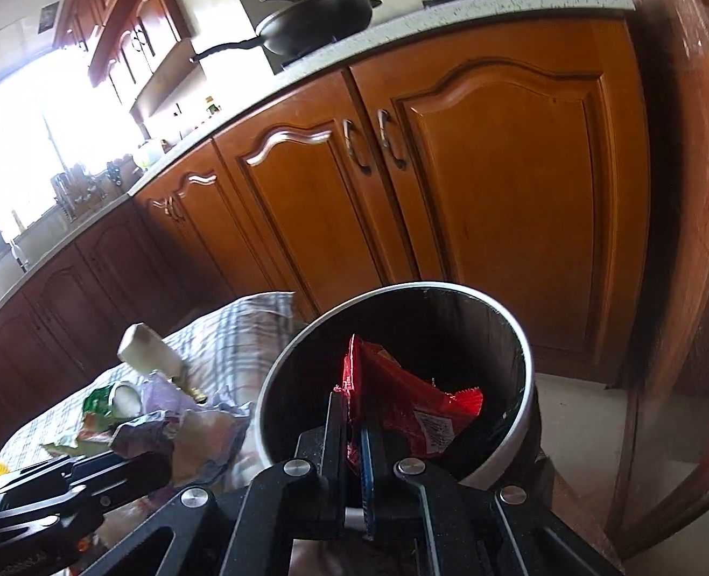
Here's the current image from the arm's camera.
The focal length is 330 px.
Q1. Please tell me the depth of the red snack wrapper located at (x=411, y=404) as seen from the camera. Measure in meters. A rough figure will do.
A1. 0.14 m

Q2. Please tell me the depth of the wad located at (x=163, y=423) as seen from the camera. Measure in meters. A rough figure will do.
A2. 0.13 m

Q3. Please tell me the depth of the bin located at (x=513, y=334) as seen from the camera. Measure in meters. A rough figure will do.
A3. 0.21 m

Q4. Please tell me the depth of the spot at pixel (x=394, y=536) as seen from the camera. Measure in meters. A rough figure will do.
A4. 0.06 m

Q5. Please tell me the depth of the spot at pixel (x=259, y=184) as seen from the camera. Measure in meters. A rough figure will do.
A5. 0.78 m

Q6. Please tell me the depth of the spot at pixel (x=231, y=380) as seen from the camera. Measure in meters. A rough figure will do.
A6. 0.29 m

